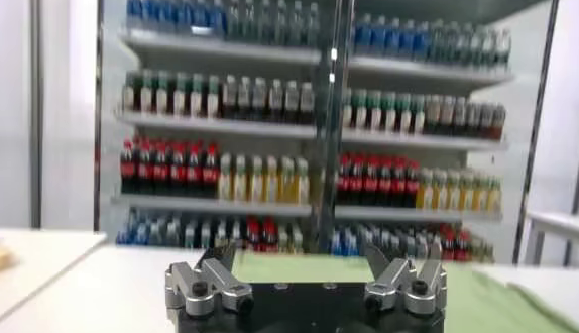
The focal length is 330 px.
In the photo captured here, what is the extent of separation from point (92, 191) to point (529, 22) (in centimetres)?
262.4

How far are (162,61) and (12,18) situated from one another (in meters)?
1.103

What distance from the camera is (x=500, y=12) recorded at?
1.465 m

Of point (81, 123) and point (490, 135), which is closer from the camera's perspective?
point (490, 135)

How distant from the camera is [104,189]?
1.373 meters

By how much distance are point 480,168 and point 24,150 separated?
2529 millimetres

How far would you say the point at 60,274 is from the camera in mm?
478

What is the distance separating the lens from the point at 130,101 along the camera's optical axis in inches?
49.37

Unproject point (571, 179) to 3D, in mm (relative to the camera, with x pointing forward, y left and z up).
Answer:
(2402, -2021, -91)

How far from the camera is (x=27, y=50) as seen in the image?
1.812 metres

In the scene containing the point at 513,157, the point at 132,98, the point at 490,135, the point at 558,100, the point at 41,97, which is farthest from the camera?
the point at 558,100

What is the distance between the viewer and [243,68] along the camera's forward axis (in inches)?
57.53

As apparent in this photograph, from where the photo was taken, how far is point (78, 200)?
6.892ft

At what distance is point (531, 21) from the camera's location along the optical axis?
5.274 ft

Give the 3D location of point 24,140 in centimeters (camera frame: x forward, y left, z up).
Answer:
(190.5, 156.9, 15.2)

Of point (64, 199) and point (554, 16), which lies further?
point (64, 199)

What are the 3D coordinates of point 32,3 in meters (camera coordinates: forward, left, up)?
(1.765, 1.402, 0.888)

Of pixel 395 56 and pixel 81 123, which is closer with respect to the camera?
pixel 395 56

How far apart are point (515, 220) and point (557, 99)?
47.25 inches

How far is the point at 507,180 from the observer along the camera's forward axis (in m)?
1.661

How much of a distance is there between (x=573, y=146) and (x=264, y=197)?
234.7 centimetres

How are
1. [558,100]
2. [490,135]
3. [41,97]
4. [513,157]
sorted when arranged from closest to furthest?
[490,135]
[513,157]
[41,97]
[558,100]

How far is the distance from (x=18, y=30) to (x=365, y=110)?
6.331 ft
